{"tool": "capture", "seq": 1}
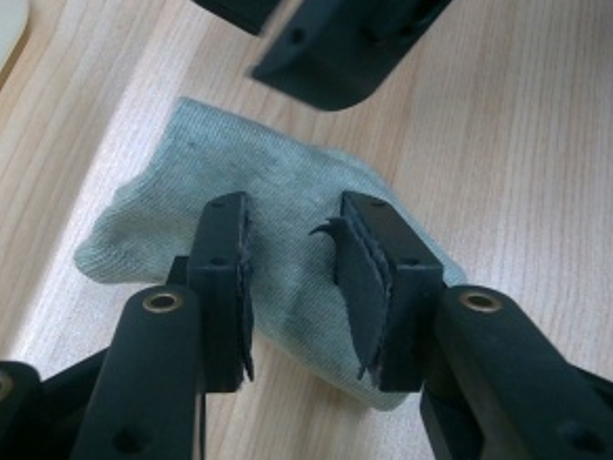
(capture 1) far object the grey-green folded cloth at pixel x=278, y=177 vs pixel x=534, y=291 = pixel x=534, y=291
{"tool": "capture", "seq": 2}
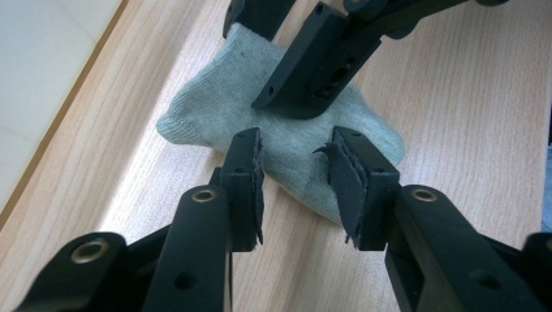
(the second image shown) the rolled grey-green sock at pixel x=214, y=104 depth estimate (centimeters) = 10.7
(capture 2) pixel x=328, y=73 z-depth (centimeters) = 9.5
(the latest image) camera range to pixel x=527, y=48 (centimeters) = 13.4
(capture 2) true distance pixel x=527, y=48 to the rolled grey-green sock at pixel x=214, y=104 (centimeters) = 14.9
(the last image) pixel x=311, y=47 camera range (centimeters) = 8.9
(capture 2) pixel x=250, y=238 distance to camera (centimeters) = 7.9
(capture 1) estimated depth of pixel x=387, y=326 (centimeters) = 7.3
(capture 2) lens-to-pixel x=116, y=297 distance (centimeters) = 5.3
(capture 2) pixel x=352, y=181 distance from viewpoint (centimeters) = 8.5
